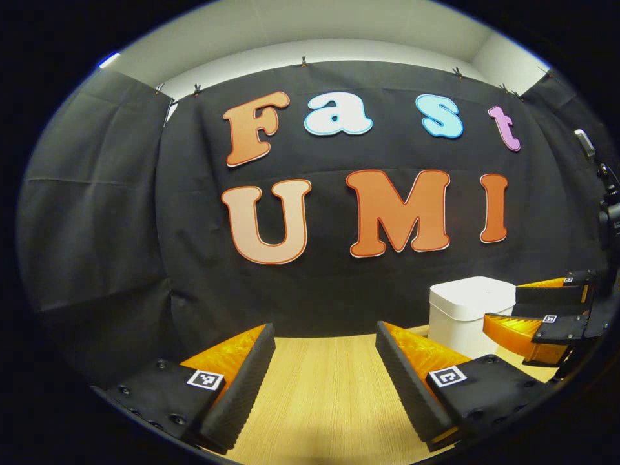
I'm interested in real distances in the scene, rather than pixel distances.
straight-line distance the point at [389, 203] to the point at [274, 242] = 0.299 meters
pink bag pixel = no pink bag in this image
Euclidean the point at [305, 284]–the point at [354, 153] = 0.391 meters
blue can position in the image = no blue can visible
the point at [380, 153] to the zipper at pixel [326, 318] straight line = not found
